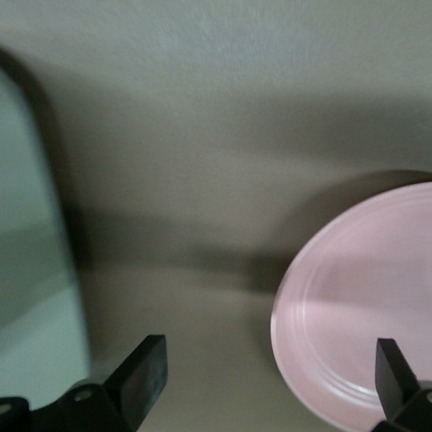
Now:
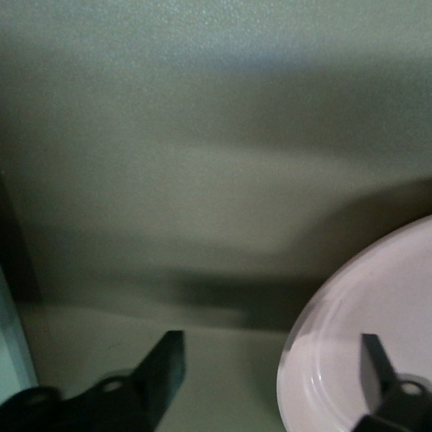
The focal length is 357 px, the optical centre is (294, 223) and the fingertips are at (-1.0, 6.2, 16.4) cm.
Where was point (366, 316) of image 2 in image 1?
[339, 280]
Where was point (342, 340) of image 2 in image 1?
[321, 300]
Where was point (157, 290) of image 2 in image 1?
[178, 261]
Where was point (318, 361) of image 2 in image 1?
[304, 318]
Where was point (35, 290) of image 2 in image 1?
[91, 261]
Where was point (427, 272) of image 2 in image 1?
[380, 242]
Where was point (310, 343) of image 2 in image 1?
[296, 302]
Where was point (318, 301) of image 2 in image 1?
[298, 267]
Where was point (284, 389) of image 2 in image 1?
[278, 344]
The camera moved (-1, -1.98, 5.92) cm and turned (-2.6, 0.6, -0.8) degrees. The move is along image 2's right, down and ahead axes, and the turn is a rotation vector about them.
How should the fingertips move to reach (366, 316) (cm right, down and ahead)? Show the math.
Match in image 1: (339, 280)
Lens distortion: small
Corrected for the turn = (339, 280) rotated by (2.6, -0.6, 0.8) degrees = (334, 264)
Disparity in y = 264 - 316 = -52 px
Pixels from centre = 264 - 223 = 41 px
Depth = (focal length * move down - pixels from centre * move ahead) / disparity = (357 * (-1.98) - 41 * 5.92) / (-52) = (-706.86 - 242.72) / (-52) = -949.58 / (-52) = 18.3 cm
Right of the camera = (x - centre x) * depth / focal length = (366 - 294) * 18.3 / 357 = 3.7 cm
Down from the camera = (y - centre y) * depth / focal length = (316 - 223) * 18.3 / 357 = 4.8 cm
Offset = (right, down, depth) - fingertips = (3.7, 4.8, 18.3) - (-1.0, 6.2, 16.4) = (4.7, -1.4, 1.9) cm
Between the fingers? no
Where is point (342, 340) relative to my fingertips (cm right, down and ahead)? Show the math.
Match in image 1: (321, 300)
Lens distortion: small
Corrected for the turn = (321, 300) rotated by (2.6, -0.6, 0.8) degrees = (316, 283)
Disparity in y = 283 - 340 = -57 px
Pixels from centre = 283 - 223 = 60 px
Depth = (focal length * move down - pixels from centre * move ahead) / disparity = (357 * (-1.98) - 60 * 5.92) / (-57) = (-706.86 - 355.2) / (-57) = -1062.06 / (-57) = 18.6 cm
Right of the camera = (x - centre x) * depth / focal length = (342 - 294) * 18.6 / 357 = 2.5 cm
Down from the camera = (y - centre y) * depth / focal length = (340 - 223) * 18.6 / 357 = 6.1 cm
Offset = (right, down, depth) - fingertips = (2.5, 6.1, 18.6) - (-1.0, 6.2, 16.4) = (3.5, -0.1, 2.2) cm
Between the fingers? no
